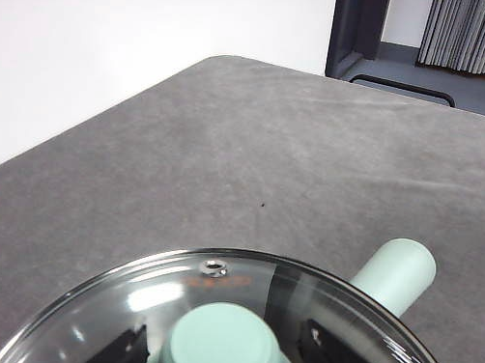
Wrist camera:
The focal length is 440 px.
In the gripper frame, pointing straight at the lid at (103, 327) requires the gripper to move down.
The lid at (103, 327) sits 2.9 inches from the gripper's fingertips.
